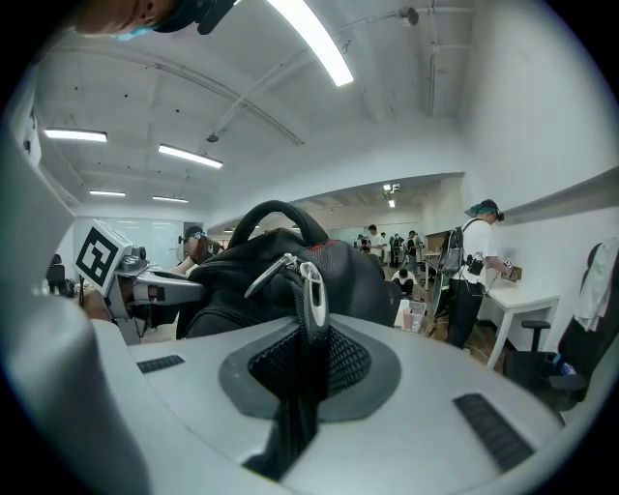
[INFO] range to the spot at pixel x=360, y=117: 2.08 metres
[INFO] range to the spot at pixel x=214, y=190: 5.07 metres
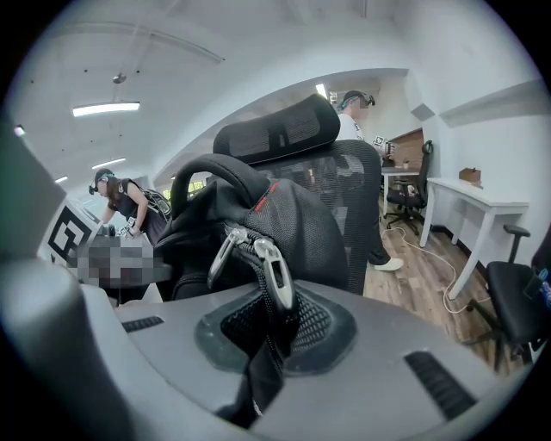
[INFO] range to the spot at pixel x=317, y=145: 0.29 metres
[INFO] range to the spot at pixel x=360, y=158: 0.27 metres
